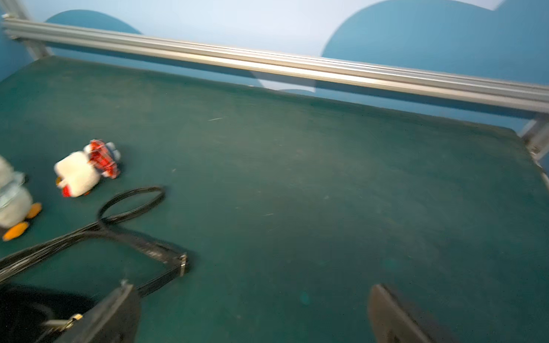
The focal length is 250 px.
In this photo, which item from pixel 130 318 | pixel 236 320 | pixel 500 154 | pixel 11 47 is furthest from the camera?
pixel 11 47

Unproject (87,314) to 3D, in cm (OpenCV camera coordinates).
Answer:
(-6.0, 4.3, 7.5)

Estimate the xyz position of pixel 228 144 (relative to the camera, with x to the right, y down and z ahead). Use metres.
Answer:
(-0.091, -0.048, 0.471)

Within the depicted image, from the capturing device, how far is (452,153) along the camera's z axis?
1.593 ft

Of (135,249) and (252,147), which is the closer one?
(135,249)

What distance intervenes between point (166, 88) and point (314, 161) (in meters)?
0.399

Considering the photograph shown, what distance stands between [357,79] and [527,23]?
0.818ft

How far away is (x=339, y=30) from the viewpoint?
0.477 meters

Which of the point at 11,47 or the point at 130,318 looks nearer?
the point at 130,318

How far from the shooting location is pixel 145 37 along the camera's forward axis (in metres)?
0.543

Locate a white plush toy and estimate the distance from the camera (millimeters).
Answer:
[86,171], 360 millimeters

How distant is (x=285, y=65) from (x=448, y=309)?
1.432ft

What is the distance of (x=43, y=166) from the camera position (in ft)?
1.337

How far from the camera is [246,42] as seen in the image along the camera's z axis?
0.529 m

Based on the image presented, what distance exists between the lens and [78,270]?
12.02 inches

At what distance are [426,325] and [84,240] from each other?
0.407 metres

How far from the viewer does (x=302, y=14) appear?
468 mm

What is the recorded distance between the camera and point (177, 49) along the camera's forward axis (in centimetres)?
53.4
